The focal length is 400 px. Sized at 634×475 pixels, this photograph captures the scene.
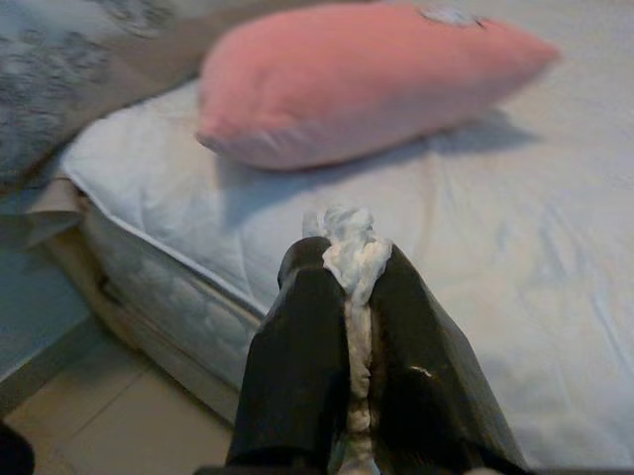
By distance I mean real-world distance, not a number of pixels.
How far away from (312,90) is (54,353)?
0.88m

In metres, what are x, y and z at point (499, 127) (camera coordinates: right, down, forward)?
(0.254, -0.147, 0.557)

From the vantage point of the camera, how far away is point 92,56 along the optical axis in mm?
580

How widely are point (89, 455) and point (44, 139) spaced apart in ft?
2.09

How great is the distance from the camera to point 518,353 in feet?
1.08

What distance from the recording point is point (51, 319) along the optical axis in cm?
88.7

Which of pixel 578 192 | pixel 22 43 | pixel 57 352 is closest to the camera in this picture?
pixel 578 192

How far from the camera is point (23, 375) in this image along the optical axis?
879 mm

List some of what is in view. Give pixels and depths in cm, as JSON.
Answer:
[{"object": "pillow", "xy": [368, 73], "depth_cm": 42.7}]

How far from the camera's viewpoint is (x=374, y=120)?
1.415ft

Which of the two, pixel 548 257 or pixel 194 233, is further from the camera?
pixel 194 233

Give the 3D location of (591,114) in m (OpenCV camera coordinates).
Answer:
(0.391, -0.169, 0.570)

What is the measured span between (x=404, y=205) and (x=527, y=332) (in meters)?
0.18

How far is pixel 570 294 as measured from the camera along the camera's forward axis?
1.172 feet

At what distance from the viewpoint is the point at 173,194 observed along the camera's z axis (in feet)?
1.72

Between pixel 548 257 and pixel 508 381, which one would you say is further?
pixel 548 257

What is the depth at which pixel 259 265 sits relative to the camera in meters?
0.45

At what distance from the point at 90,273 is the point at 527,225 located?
768mm
